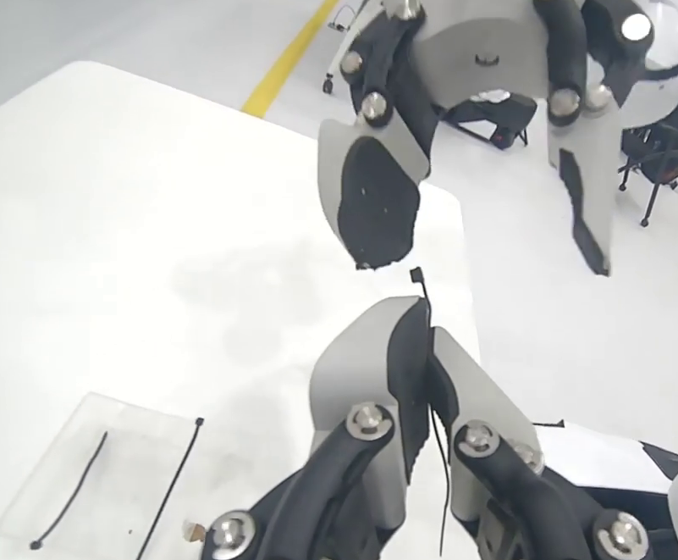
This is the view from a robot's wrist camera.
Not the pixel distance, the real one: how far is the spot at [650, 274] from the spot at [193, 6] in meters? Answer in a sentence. The vector from the spot at [650, 274] to the spot at [193, 6] has a length of 2.93 m.
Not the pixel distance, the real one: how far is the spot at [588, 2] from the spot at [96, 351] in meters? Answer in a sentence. The vector from the spot at [588, 2] to the spot at [96, 351] has a length of 0.38 m.
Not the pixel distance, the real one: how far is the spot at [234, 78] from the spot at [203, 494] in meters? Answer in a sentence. The vector from the spot at [234, 78] to the spot at [203, 494] has a length of 2.07 m.
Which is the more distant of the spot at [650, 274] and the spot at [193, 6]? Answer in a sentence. From the camera's viewpoint, the farther of the spot at [650, 274] and the spot at [193, 6] is the spot at [193, 6].
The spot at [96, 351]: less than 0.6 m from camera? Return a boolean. True
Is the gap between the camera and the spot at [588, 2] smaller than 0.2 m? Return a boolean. True
